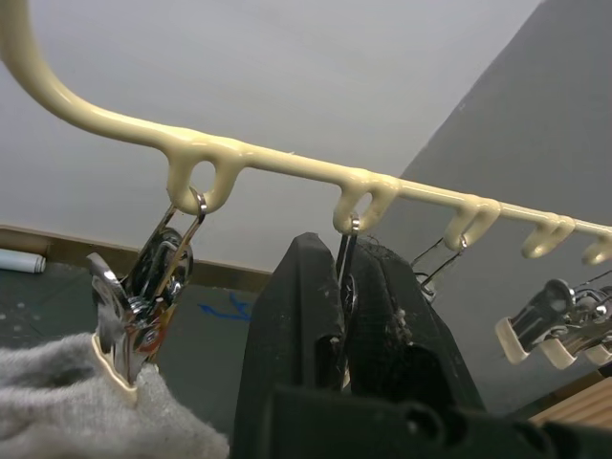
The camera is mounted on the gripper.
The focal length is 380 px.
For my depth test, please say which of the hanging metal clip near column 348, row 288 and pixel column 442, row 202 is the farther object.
Pixel column 442, row 202.
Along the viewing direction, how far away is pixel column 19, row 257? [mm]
864 millimeters.
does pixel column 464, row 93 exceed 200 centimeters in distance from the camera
No.
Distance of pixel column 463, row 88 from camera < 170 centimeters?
Yes.
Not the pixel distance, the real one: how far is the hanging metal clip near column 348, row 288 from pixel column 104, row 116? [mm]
64 millimeters.
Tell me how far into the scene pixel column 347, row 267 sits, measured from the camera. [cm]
8.9 centimeters.
